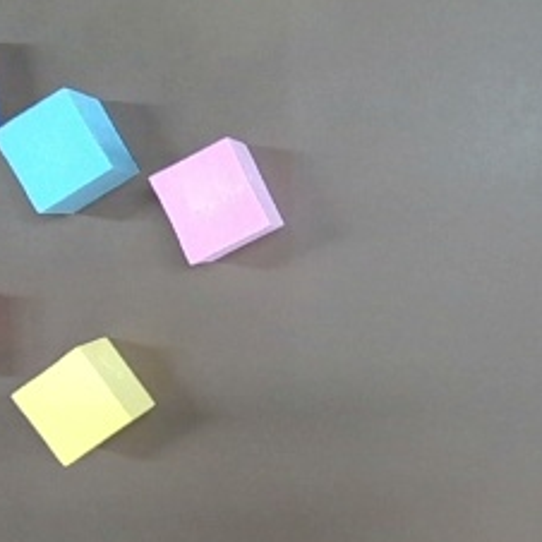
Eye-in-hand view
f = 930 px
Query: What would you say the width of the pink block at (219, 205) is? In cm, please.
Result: 6.5 centimetres wide.
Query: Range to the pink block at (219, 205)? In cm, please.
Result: 60.6 centimetres from the camera.
